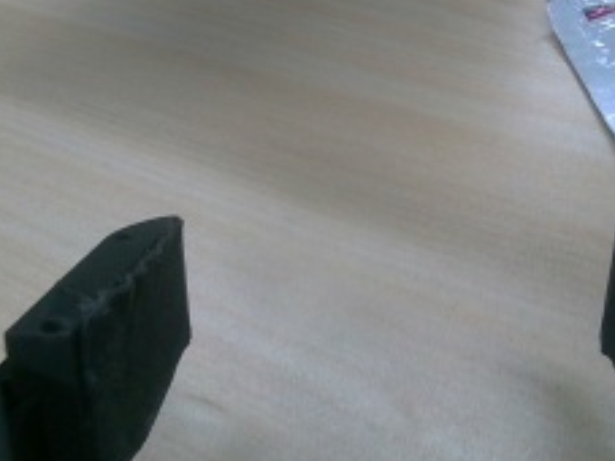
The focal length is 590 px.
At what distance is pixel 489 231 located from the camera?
14.0 centimetres

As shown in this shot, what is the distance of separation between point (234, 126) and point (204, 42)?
0.04 metres

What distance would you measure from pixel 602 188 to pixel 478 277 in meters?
0.04

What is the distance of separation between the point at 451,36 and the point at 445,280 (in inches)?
3.62

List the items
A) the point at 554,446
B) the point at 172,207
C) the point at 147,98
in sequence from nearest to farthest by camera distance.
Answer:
the point at 554,446 → the point at 172,207 → the point at 147,98

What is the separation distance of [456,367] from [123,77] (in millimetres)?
140

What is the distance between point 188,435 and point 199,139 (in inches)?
3.33

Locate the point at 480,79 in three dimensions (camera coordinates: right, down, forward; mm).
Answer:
(52, -45, 172)

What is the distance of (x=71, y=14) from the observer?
22.1cm

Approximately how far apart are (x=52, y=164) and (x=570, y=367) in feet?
0.48

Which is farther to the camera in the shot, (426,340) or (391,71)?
(391,71)

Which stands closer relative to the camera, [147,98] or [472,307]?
[472,307]

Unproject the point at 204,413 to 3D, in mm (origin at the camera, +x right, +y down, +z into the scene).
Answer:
(-21, 37, 123)

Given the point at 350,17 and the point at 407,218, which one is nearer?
the point at 407,218

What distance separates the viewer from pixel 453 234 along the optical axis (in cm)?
14.1

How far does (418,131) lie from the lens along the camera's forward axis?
0.533 feet

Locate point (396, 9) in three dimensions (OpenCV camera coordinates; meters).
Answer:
(0.031, -0.076, 0.198)

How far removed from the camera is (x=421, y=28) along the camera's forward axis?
19.0 centimetres

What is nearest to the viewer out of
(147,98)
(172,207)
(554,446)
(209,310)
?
(554,446)

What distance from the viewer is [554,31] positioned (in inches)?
7.15

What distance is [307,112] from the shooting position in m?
0.17

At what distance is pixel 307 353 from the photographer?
0.419 feet

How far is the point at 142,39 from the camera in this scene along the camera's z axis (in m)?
0.21
